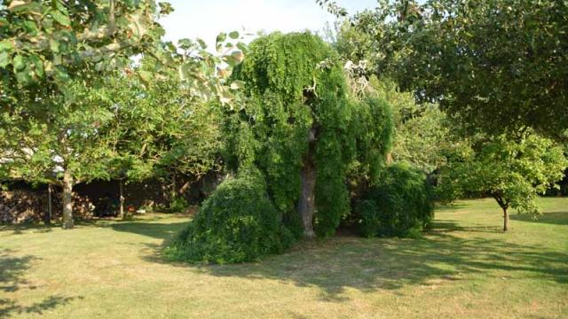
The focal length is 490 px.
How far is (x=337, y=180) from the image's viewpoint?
44.5ft

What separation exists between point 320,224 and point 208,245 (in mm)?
3841

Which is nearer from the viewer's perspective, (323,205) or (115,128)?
(323,205)

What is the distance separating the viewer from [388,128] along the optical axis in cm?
1445

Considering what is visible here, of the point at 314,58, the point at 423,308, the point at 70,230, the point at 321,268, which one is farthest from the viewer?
the point at 70,230

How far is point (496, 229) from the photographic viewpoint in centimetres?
1648

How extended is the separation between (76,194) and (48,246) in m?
11.3

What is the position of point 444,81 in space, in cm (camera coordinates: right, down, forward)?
(235, -115, 717)

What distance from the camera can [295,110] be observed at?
13.1 metres

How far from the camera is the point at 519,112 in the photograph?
8.04m

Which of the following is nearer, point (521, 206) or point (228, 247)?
point (228, 247)

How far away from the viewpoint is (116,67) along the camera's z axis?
4.41 m

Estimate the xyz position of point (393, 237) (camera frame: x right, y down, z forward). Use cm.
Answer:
(336, 241, 1495)

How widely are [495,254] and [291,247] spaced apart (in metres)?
5.00

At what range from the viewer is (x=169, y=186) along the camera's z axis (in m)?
29.2

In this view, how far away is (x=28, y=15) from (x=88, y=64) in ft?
6.32

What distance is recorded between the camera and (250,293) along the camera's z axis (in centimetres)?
816

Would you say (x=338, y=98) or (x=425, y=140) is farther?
(x=425, y=140)

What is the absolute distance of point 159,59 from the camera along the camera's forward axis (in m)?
4.15

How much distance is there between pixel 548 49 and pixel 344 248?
792cm

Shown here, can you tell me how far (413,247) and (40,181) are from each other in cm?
1427

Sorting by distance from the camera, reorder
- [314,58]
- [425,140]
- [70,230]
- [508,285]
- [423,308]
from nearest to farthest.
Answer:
1. [423,308]
2. [508,285]
3. [314,58]
4. [70,230]
5. [425,140]

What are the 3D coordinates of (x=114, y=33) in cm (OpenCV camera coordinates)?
(-148, -111, 427)
